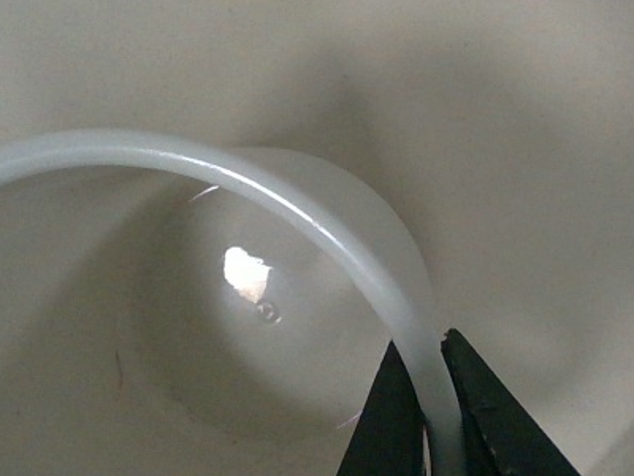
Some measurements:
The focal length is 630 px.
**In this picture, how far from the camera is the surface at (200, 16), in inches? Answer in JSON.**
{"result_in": 7.2}

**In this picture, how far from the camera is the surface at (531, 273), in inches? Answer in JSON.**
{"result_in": 7.4}

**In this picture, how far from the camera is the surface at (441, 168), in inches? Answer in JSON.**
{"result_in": 7.3}

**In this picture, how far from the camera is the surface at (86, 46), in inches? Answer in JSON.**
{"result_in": 7.2}

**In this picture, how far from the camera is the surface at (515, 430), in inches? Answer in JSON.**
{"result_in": 3.0}

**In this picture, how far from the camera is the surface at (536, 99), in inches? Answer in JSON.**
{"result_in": 7.2}

